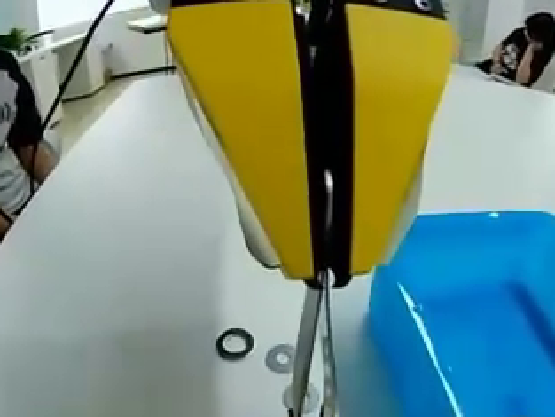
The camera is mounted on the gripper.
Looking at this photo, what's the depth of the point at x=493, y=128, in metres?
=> Looks like 0.448 metres.
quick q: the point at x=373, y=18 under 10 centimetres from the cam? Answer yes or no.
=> yes
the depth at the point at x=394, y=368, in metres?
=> About 0.143 metres from the camera.
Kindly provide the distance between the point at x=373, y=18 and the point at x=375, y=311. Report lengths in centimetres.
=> Close to 13.8 centimetres.
